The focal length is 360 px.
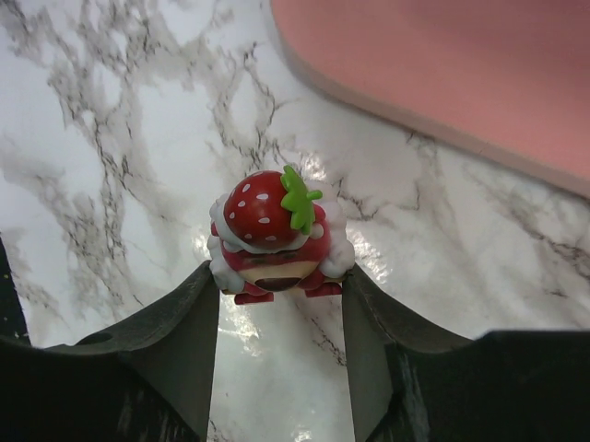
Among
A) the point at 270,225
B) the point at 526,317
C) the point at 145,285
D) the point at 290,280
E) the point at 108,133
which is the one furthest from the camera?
the point at 108,133

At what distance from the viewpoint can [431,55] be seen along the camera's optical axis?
197 mm

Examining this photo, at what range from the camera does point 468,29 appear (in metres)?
0.197

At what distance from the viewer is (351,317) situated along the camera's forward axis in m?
0.088

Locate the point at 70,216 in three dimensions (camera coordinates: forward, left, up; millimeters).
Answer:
(244, 155, 4)

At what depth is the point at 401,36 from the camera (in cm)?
20.3

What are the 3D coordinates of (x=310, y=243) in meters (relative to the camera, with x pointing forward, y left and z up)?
(0.109, -0.004, -0.006)

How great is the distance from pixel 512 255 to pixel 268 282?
0.149 meters

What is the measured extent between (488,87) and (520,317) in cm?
12.1

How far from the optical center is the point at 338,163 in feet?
0.728

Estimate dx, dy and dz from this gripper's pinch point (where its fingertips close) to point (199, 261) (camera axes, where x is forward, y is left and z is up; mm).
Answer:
(73, 54, -4)

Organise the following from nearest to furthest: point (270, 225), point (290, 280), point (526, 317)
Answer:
point (270, 225), point (290, 280), point (526, 317)

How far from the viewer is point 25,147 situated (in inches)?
10.39

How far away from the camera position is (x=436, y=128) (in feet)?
0.639

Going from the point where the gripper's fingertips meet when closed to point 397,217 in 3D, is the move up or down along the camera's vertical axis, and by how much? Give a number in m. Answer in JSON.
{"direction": "up", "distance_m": 0.023}

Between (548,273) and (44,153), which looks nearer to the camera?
(548,273)

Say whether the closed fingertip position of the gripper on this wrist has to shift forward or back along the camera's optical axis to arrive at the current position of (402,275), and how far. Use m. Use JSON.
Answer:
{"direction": "forward", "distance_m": 0.052}

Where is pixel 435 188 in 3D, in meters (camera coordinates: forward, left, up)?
(0.209, -0.080, 0.020)

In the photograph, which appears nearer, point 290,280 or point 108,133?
point 290,280

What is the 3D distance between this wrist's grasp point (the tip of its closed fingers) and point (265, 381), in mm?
86

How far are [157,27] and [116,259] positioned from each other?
0.575ft

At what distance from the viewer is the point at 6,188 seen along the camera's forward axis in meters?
0.258

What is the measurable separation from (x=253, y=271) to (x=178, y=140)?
0.541 ft

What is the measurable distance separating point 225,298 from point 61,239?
0.196m

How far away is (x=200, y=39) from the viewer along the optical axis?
26.0 cm

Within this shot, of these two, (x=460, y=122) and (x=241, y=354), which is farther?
(x=460, y=122)

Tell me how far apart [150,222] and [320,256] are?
15.7 centimetres
